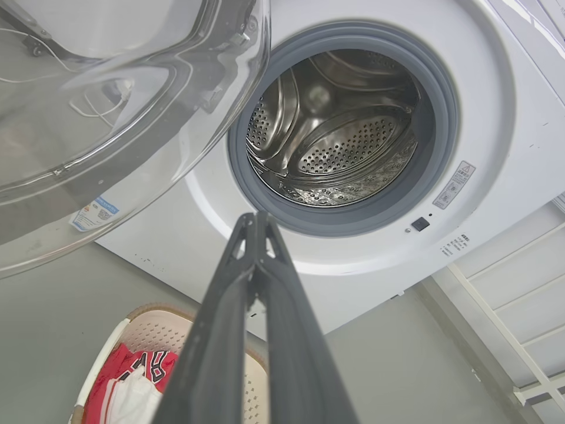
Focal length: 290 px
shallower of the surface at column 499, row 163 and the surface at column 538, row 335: the surface at column 499, row 163
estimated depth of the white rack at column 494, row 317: 1729 mm
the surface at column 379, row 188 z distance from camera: 535 mm
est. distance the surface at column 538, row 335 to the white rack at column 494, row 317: 223 mm
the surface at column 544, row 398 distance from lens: 1615 mm
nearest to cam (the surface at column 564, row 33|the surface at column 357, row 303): the surface at column 564, row 33
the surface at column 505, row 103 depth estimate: 402 mm
